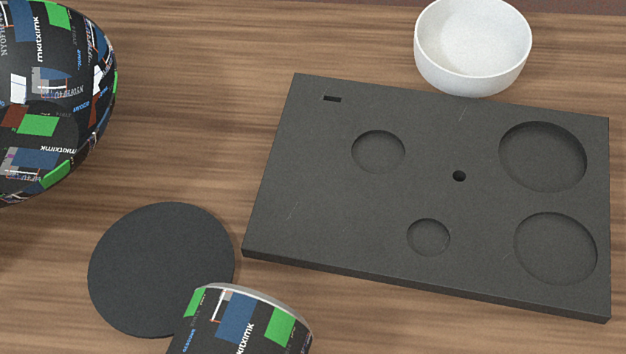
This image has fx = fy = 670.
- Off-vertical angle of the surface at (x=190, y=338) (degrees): 58
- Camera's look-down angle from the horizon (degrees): 58
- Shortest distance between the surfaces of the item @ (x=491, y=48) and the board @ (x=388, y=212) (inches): 0.3
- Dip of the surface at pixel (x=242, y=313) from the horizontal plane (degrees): 5
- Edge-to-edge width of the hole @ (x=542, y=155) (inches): 2.1
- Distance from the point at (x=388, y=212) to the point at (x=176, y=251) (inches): 5.1
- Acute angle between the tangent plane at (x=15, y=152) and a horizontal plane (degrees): 0
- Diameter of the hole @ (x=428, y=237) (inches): 1.0
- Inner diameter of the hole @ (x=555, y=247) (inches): 1.9
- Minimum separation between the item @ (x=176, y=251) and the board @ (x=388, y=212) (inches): 0.2
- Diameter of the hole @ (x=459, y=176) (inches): 0.3
